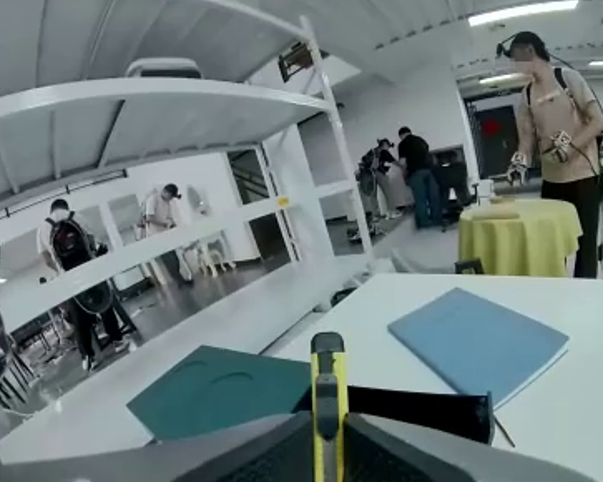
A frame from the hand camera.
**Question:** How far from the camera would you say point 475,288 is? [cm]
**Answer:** 39.3 cm.

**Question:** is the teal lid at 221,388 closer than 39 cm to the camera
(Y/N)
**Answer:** Y.

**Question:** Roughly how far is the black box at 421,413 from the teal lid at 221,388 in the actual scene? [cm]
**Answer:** 21.6 cm.

